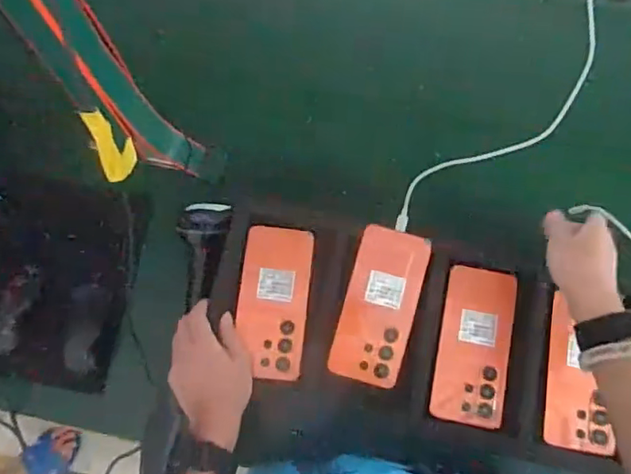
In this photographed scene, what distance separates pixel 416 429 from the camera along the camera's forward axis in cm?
59.7

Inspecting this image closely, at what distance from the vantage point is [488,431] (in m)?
0.598

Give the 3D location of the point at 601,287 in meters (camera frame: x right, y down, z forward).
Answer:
(0.274, 0.048, 0.534)

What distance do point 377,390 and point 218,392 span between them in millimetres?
169

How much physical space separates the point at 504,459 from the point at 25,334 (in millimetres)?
573

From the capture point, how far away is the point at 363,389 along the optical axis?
601 millimetres

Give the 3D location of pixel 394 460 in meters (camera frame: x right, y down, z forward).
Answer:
(0.082, 0.232, 0.582)

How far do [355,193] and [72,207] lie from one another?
358mm

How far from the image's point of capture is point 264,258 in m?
0.638

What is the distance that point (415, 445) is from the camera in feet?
1.941

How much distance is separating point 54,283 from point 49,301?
0.076 ft

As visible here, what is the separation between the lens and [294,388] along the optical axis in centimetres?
60.5

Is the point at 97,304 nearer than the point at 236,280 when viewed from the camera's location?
No

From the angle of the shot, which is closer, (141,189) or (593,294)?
(593,294)

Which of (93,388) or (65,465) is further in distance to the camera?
(65,465)

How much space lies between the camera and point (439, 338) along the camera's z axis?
0.623m

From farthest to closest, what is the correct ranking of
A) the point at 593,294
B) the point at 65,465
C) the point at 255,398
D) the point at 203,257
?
the point at 65,465 → the point at 203,257 → the point at 255,398 → the point at 593,294

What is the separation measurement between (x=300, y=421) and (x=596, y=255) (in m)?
0.348

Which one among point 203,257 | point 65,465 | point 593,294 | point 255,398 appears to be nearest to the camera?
point 593,294

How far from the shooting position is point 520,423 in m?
0.599

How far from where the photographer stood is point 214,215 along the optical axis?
2.193ft

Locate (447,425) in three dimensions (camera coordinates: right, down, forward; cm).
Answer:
(14.3, 20.4, 60.3)

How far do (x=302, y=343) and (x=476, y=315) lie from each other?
0.650 ft
